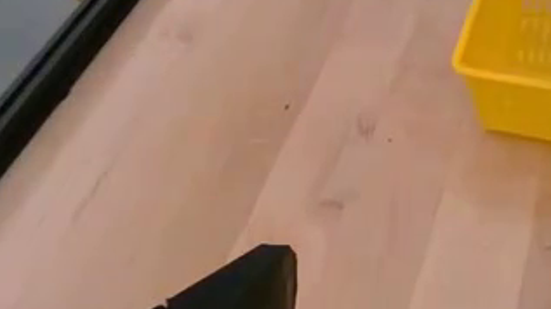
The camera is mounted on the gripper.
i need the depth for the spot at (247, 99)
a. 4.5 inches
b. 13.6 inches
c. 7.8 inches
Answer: b. 13.6 inches
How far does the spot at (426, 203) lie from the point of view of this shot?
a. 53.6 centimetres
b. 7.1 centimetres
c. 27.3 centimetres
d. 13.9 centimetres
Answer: c. 27.3 centimetres
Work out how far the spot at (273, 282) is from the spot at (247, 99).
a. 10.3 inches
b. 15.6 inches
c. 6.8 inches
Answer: a. 10.3 inches
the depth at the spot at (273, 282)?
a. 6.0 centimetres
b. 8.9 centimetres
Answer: b. 8.9 centimetres
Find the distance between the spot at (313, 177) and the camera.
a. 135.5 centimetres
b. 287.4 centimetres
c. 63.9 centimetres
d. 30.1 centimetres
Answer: d. 30.1 centimetres
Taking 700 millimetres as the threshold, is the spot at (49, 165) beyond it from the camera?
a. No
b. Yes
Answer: a. No
